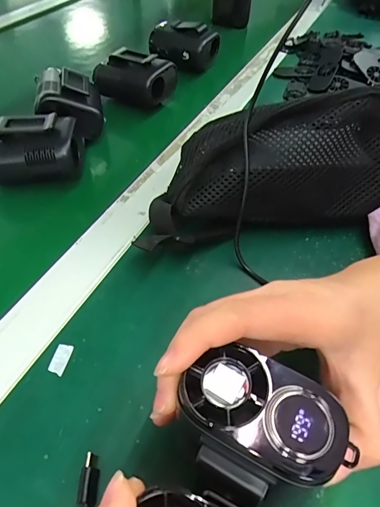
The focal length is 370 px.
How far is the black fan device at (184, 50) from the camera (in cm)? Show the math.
Endpoints: (148, 44), (220, 44)
Real size ≈ 9.9 cm
Size in the image = 220 - 148 = 72 px
Depth = focal length · real size / size in the image = 370 · 9.9 / 72 = 50.9 cm
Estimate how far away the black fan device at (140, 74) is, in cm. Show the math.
Endpoints: (95, 66), (174, 90)
Real size ≈ 9.8 cm
Size in the image = √((174 - 95)² + (90 - 66)²) = 83 px
Depth = focal length · real size / size in the image = 370 · 9.8 / 83 = 43.7 cm
